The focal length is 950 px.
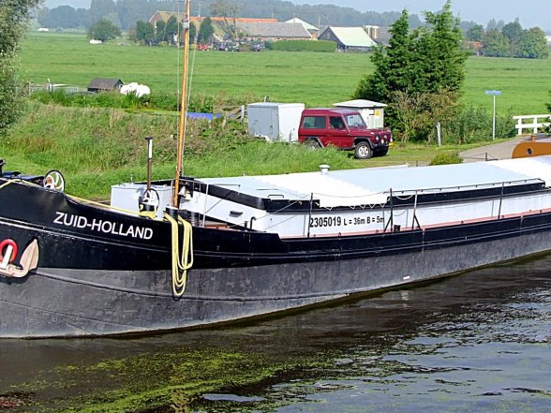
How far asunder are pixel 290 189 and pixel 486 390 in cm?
665

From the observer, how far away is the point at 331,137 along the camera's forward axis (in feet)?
115

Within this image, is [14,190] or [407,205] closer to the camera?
[14,190]

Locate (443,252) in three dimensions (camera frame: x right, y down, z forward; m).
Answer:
(3.42, 0.94, 19.27)

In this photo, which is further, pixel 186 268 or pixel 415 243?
pixel 415 243

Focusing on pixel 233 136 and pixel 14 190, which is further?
pixel 233 136

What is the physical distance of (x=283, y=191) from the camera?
59.5 feet

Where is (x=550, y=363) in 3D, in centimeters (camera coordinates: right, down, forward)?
(424, 243, 1459)

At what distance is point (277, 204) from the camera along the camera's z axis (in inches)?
673

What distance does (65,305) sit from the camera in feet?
48.8

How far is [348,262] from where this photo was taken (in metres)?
17.6

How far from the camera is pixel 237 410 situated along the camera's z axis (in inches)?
500

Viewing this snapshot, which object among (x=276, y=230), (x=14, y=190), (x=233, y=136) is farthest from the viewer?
(x=233, y=136)

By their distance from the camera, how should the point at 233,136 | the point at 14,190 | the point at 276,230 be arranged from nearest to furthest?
the point at 14,190, the point at 276,230, the point at 233,136

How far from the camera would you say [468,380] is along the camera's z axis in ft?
45.3

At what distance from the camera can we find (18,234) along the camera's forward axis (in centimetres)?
1432

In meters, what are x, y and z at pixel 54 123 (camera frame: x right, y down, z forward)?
(-8.15, -3.09, 35.55)

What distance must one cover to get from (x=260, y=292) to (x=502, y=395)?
4.80m

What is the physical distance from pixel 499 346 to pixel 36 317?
7346mm

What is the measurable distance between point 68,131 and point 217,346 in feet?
68.1

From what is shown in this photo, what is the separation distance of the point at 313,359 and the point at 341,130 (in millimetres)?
21115

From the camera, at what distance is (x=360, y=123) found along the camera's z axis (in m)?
35.7

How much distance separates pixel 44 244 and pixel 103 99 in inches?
1400
